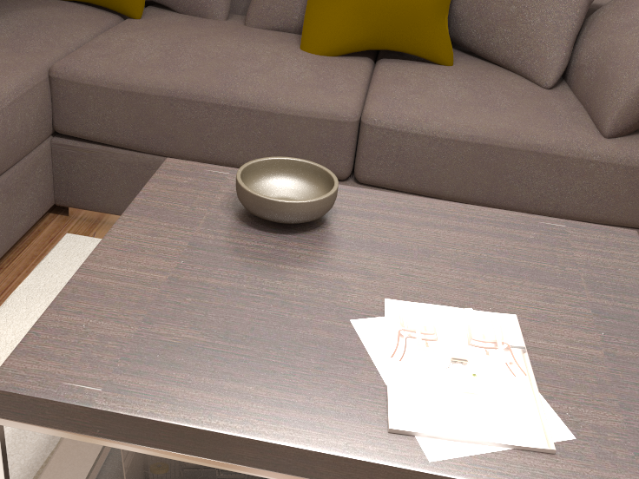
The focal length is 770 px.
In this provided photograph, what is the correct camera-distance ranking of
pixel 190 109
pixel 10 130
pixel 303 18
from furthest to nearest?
pixel 303 18
pixel 190 109
pixel 10 130

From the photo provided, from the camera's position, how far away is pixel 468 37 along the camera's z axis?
2.80m

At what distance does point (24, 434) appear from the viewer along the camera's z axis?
1778mm

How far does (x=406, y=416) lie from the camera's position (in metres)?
1.15

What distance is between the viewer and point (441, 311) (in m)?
1.40

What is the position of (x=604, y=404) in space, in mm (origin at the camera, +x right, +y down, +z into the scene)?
(448, 259, 1238)

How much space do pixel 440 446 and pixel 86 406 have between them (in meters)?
0.51

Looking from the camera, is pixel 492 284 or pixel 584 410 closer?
pixel 584 410

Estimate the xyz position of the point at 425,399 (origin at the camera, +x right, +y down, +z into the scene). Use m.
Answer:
(0.16, 0.24, 1.19)

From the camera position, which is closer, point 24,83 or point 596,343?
point 596,343

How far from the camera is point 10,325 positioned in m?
2.10

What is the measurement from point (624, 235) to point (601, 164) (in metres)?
0.57

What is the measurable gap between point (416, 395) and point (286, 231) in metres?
0.53

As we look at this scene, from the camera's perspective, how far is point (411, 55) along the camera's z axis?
113 inches

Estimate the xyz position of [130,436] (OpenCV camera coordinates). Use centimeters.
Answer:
(-27, 29, 112)

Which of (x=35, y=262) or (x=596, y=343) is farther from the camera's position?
(x=35, y=262)

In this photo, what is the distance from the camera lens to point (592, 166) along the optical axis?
227cm

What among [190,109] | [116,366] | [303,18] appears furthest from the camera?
[303,18]

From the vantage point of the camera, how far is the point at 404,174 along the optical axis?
237cm

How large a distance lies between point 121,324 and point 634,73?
1.68 m

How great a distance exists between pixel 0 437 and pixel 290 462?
45 centimetres

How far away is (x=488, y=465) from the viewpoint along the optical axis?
110cm

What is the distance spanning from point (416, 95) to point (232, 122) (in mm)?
592
